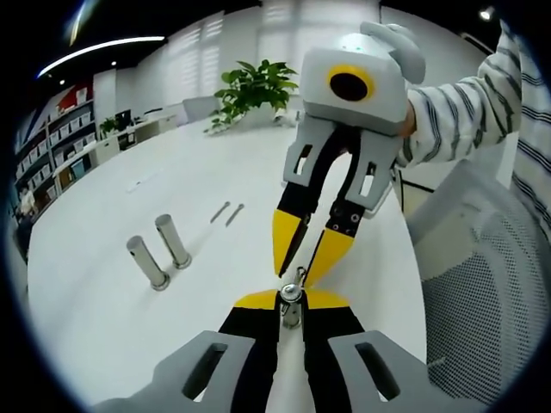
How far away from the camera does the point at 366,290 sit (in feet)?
0.564

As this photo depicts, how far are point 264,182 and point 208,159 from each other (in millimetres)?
216

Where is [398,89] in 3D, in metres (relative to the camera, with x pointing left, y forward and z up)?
(-0.066, 0.075, 0.072)

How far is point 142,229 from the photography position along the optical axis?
0.727 feet

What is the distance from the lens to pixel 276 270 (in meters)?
0.130

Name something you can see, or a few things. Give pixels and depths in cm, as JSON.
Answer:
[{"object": "metal pin", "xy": [291, 301], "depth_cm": 10.5}]

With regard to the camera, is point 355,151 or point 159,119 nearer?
point 355,151

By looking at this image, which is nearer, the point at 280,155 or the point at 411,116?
the point at 411,116

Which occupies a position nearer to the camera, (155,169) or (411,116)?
(411,116)

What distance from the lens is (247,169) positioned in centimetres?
40.2

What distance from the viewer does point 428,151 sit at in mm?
147

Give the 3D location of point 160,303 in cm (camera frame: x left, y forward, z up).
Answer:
(13.3, 13.8, -9.7)

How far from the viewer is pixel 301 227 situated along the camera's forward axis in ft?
0.426

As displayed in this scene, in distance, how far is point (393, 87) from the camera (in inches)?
2.94

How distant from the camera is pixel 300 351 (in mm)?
121

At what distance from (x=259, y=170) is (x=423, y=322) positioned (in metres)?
0.400

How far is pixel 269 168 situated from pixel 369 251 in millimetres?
285

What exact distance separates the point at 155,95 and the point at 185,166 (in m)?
4.460
